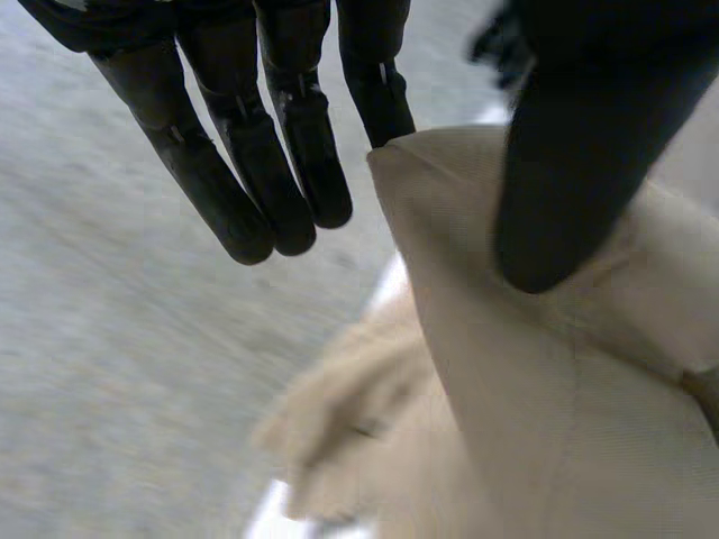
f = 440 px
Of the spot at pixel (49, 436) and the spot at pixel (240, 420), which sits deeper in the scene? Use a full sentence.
Of the pair the spot at pixel (49, 436) and the spot at pixel (240, 420), the one farther out is the spot at pixel (240, 420).
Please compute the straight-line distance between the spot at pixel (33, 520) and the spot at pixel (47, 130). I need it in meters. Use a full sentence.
The segment joining the spot at pixel (33, 520) and the spot at pixel (47, 130) has a length of 0.440 m.
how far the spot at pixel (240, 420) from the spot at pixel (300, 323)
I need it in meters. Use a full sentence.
The direct distance between the spot at pixel (240, 420) and the spot at pixel (300, 323) works out to 0.150 m.
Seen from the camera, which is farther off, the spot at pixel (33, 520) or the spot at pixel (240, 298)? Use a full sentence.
When the spot at pixel (33, 520) and the spot at pixel (240, 298) are compared by camera distance, the farther is the spot at pixel (240, 298).
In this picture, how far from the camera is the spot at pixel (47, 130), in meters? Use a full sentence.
The estimated depth of the spot at pixel (47, 130) from the camera is 0.545 m.
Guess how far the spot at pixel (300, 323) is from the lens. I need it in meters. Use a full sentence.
The distance from the camera to the spot at pixel (300, 323) is 0.619 m.
